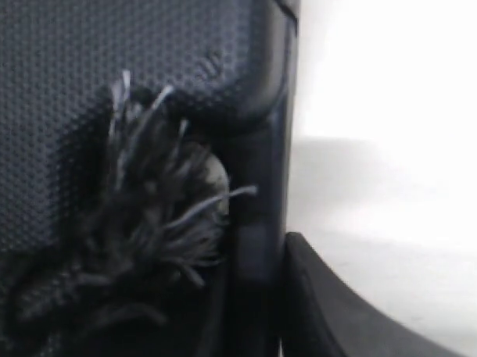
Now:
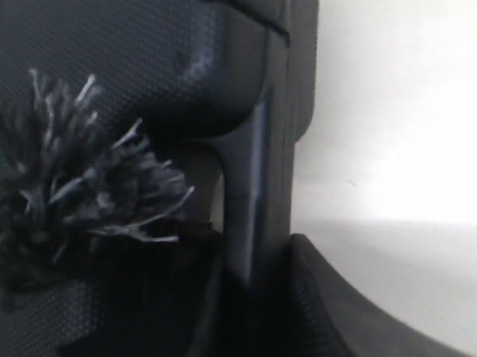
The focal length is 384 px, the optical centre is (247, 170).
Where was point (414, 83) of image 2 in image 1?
out of view
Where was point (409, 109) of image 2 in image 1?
out of view
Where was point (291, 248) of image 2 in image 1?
on the gripper
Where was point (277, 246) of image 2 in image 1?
on the gripper
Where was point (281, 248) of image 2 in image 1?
on the gripper
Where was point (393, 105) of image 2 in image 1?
out of view
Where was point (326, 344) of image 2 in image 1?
on the gripper
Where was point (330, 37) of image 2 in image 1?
out of view
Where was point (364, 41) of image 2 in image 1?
out of view
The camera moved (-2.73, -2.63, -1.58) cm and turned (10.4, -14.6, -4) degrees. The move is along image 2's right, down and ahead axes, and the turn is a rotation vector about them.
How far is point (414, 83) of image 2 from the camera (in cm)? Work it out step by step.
In image 1: out of view, so can't triangulate
Depth by eye ≈ 15.7 cm
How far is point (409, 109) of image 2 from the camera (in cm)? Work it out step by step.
In image 1: out of view, so can't triangulate
Depth by eye ≈ 15.6 cm
